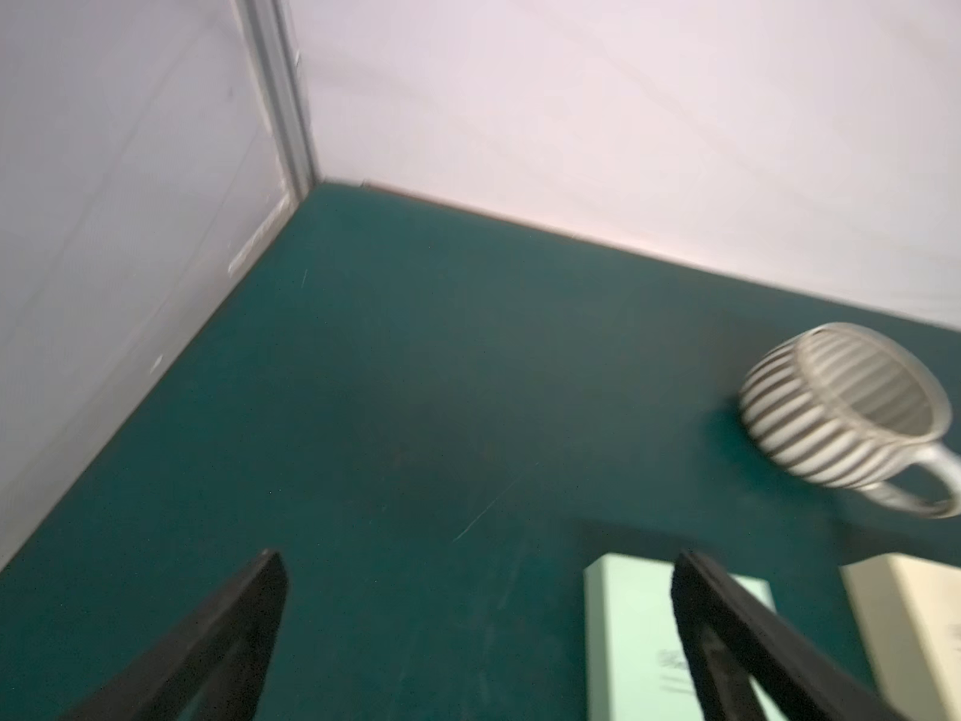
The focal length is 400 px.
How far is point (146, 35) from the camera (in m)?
0.282
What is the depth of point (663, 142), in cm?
37.6
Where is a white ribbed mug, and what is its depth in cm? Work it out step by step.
Pixel: (820, 407)
Opposite edges: (846, 488), (893, 342)
Size in the image = √((893 - 846)² + (488 - 342)²) = 153 px
Actual size ≈ 10.7 cm
Depth = focal length × actual size / size in the image = 400 × 10.7 / 153 = 28.0 cm
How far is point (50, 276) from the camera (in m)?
0.258
